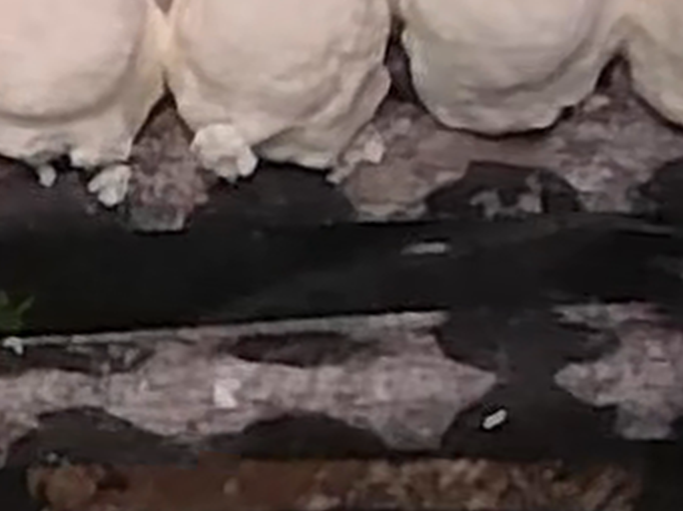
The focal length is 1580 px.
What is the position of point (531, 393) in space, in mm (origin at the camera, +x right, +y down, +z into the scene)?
(58, 42, 496)

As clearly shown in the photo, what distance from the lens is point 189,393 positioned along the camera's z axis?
491mm

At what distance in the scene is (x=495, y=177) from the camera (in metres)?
0.505

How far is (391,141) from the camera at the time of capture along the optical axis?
0.507 m

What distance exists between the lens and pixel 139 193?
50.3cm

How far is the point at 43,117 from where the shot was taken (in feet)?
1.525

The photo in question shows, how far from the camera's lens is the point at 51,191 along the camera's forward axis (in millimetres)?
502

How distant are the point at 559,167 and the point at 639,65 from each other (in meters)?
0.041

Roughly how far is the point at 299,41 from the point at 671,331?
0.490 feet

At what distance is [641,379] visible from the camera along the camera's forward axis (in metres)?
0.498

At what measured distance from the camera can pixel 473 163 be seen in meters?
0.504

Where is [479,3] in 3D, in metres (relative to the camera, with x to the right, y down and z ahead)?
(0.041, -0.074, 0.461)

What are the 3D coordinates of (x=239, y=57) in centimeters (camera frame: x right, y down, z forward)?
(-3.0, -5.8, 45.9)

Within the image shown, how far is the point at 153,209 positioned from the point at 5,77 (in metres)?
0.070

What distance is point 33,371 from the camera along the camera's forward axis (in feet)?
1.609
